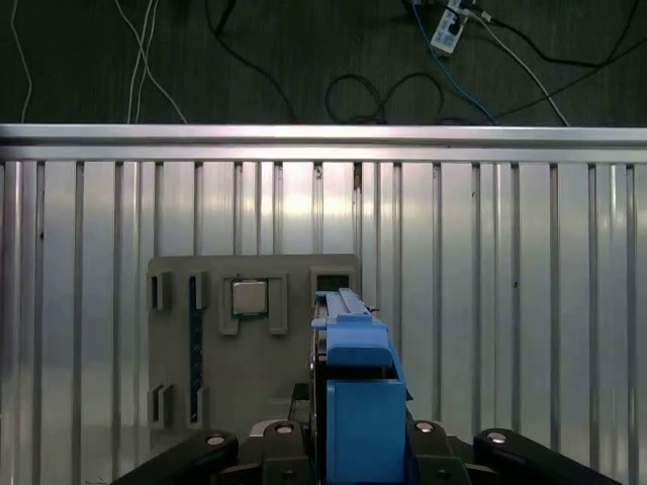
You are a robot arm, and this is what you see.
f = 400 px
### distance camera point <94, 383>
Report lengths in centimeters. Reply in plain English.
Along the camera's viewing axis, point <94, 383> is 39.8 cm out.

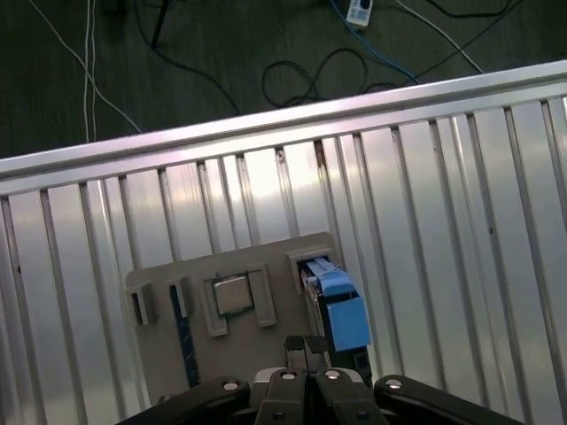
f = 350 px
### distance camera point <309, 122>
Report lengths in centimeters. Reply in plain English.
Along the camera's viewing axis, point <309, 122> is 36.5 cm out.

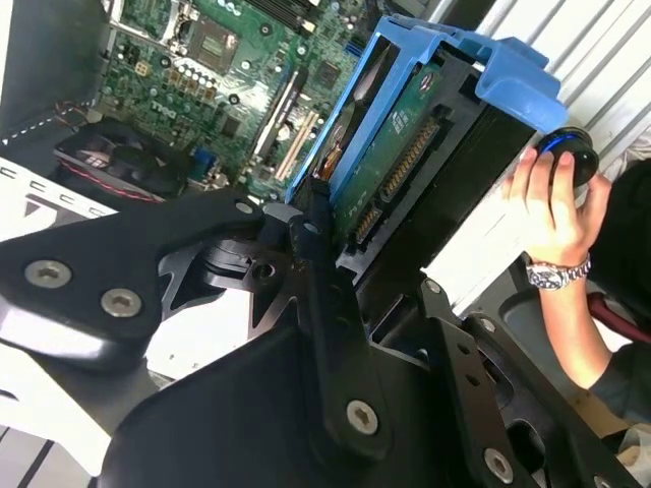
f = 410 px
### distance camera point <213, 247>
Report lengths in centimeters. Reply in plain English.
Along the camera's viewing axis, point <213, 247> is 10.3 cm out.

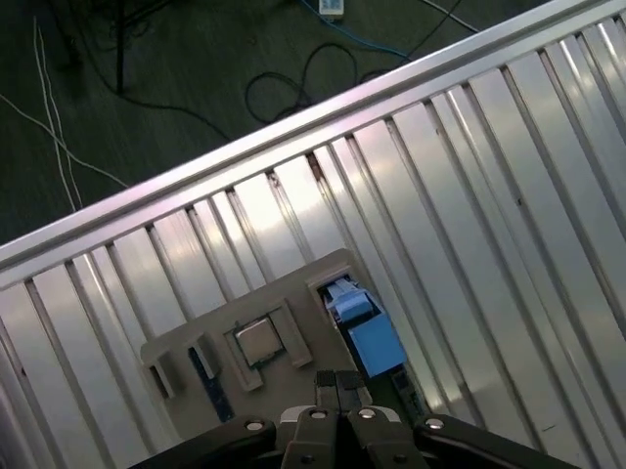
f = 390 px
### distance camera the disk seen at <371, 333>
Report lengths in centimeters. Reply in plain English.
Along the camera's viewing axis, the disk seen at <371, 333> is 19.3 cm out.

